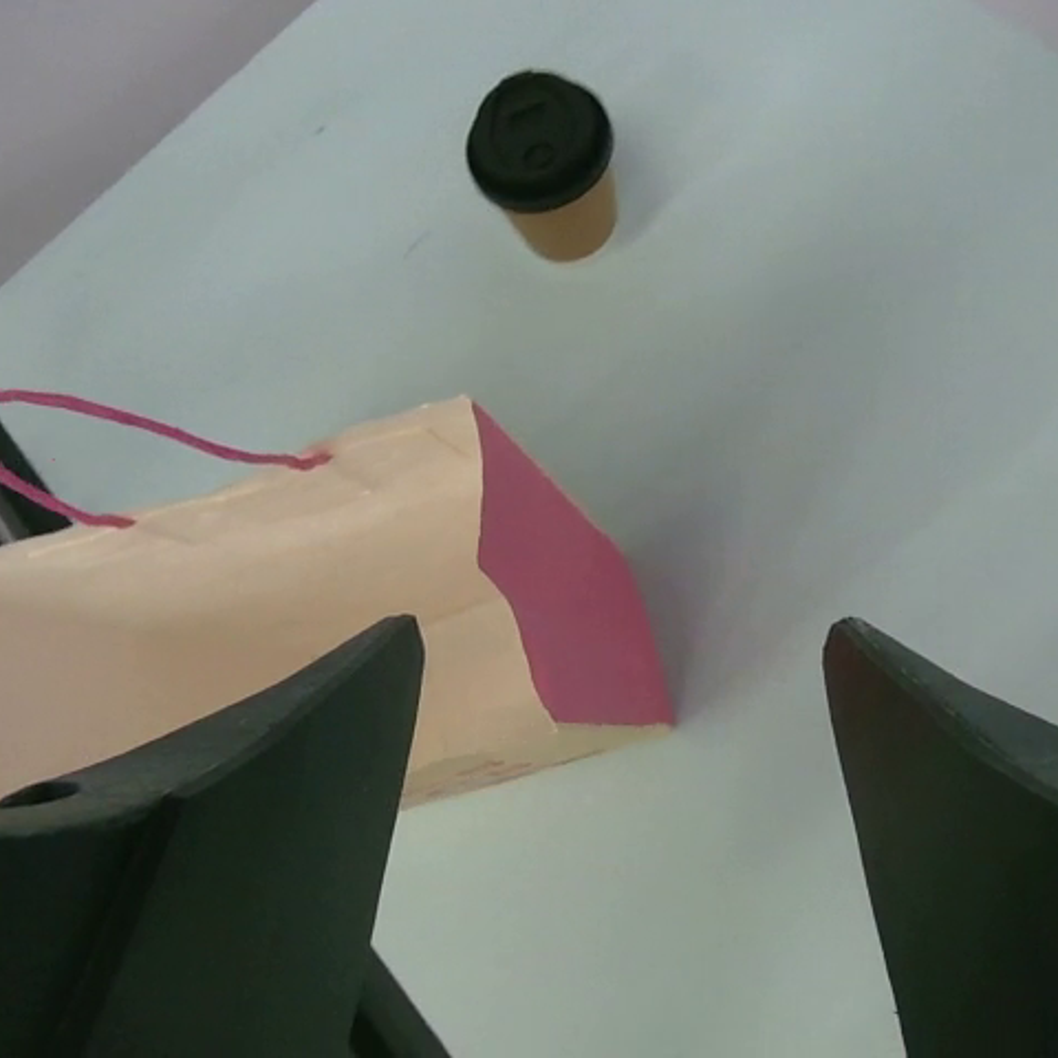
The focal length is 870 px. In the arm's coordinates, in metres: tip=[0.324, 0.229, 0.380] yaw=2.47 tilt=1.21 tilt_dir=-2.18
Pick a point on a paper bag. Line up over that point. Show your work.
Paper bag: at (87, 640)
Where the gripper would land: (729, 749)
Offset right in the image ≈ -0.218 m
Offset up in the image ≈ 0.026 m
Image right, in the arm's axes = (cos(yaw), sin(yaw)) = (cos(2.47), sin(2.47)) = (-0.783, 0.622)
Image up, in the arm's axes = (-sin(yaw), cos(yaw)) = (-0.622, -0.783)
Move = offset right × image right + offset up × image up = -0.218 × (-0.783, 0.622) + 0.026 × (-0.622, -0.783) = (0.155, -0.156) m
Target = tip + move = (0.324, 0.229) + (0.155, -0.156) = (0.479, 0.073) m
Length of the move = √(0.155² + (-0.156)²) = 0.220 m
Lined up before moving (within 0.02 m)? 0.220 ≥ 0.02, so no
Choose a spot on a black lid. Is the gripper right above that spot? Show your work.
Black lid: at (543, 137)
Where the gripper would land: (729, 749)
Offset right in the image ≈ -0.087 m
Offset up in the image ≈ 0.337 m
Image right, in the arm's axes = (cos(yaw), sin(yaw)) = (cos(2.47), sin(2.47)) = (-0.783, 0.622)
Image up, in the arm's axes = (-sin(yaw), cos(yaw)) = (-0.622, -0.783)
Move = offset right × image right + offset up × image up = -0.087 × (-0.783, 0.622) + 0.337 × (-0.622, -0.783) = (-0.141, -0.318) m
Target = tip + move = (0.324, 0.229) + (-0.141, -0.318) = (0.183, -0.089) m
Length of the move = √((-0.141)² + (-0.318)²) = 0.348 m
Lined up (within 0.02 m)? 0.348 ≥ 0.02, so no
